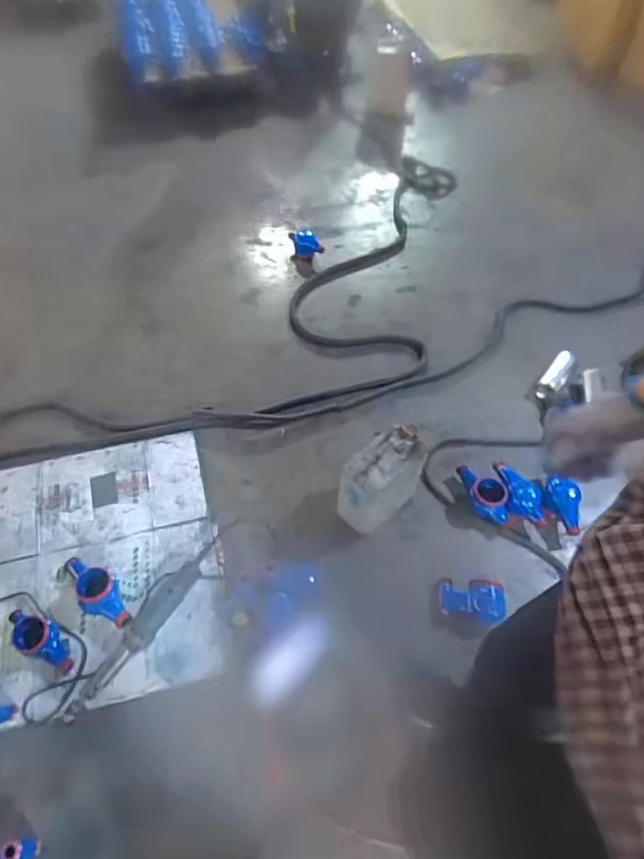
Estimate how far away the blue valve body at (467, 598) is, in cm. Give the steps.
Endpoints: (437, 600), (505, 602)
Real size ≈ 15.4 cm
Size in pixels = √((505 - 437)² + (602 - 600)²) = 68 px
Focal length ≈ 530 px
Distance from the camera = focal length · real size / size in pixels = 530 · 15.4 / 68 = 120.0 cm
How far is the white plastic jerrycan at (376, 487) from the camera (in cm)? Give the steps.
Endpoints: (339, 517), (420, 435)
Real size ≈ 27.1 cm
Size in pixels = √((420 - 339)² + (517 - 435)²) = 115 px
Distance from the camera = focal length · real size / size in pixels = 530 · 27.1 / 115 = 124.9 cm
